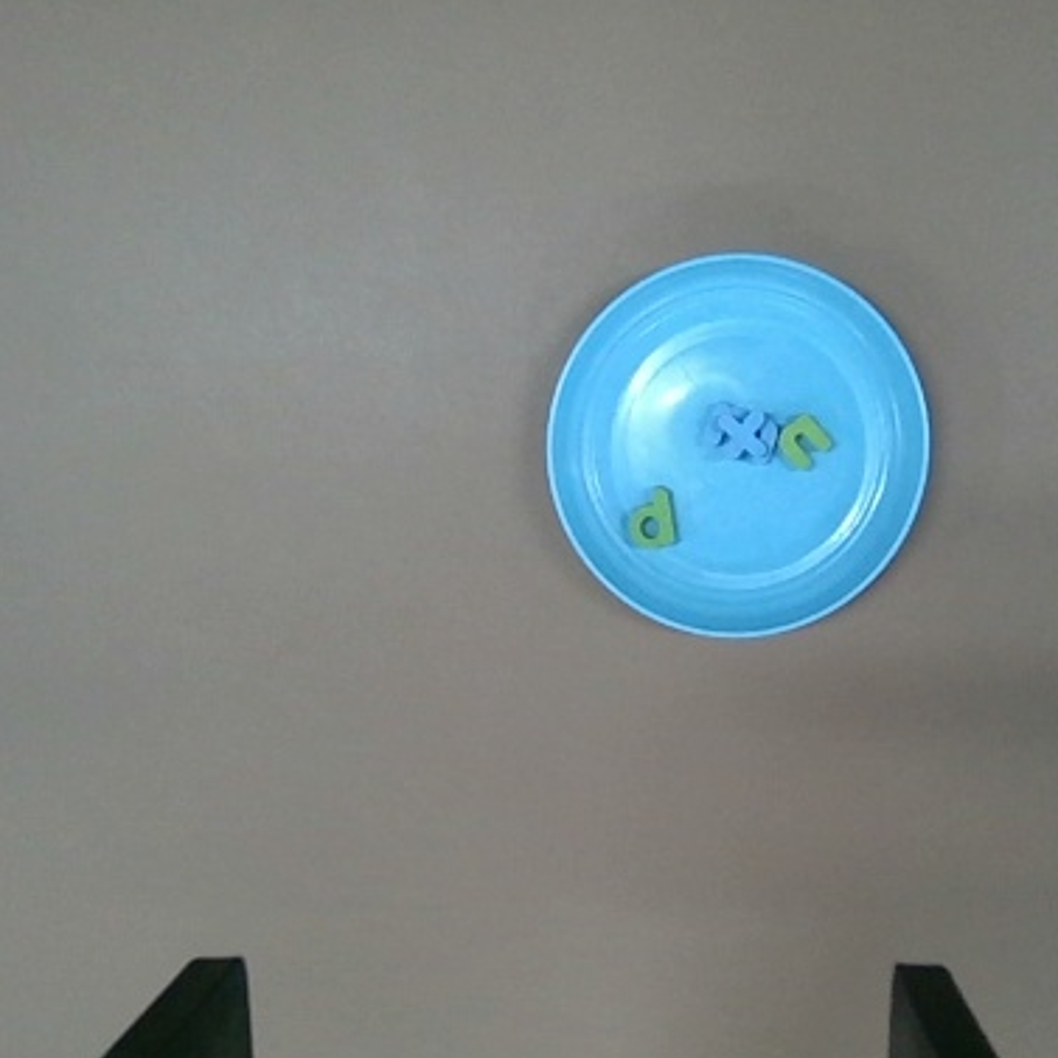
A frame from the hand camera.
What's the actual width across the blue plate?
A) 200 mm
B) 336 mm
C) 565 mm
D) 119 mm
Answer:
A) 200 mm
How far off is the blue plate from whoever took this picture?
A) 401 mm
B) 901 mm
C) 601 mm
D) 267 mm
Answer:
C) 601 mm
